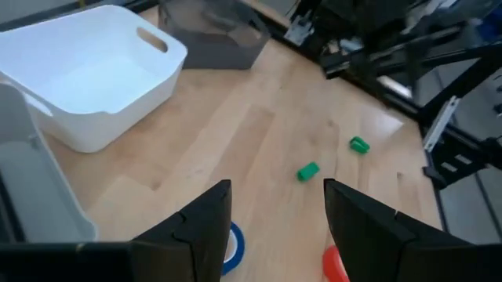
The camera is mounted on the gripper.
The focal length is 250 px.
Question: What's the left-right and up-down distance between where the gripper is pointing and the blue tape roll? In inches, please. Format: JSON Use signs: + is left and down.
Answer: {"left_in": 1.3, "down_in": 6.1}

Question: What's the left-right and up-down distance between where the gripper is pointing and the white bin @ (95,77)? In inches, please. Format: JSON Use signs: + is left and down.
Answer: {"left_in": 9.7, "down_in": -0.8}

Question: In gripper-forward terms, how far away is the white bin @ (95,77) from the tips? In inches, please. Format: JSON
Answer: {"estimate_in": 11.3}

Question: What is the distance between the camera and the blue tape roll? In inches, please. Format: JSON
Answer: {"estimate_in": 10.5}

